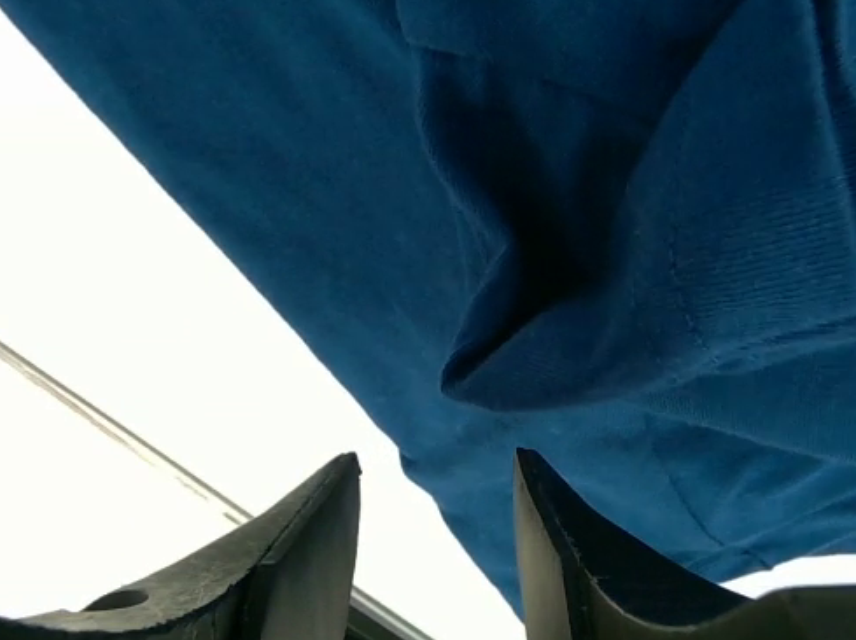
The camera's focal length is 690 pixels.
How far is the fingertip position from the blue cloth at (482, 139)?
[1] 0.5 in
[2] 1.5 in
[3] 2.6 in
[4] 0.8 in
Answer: 3
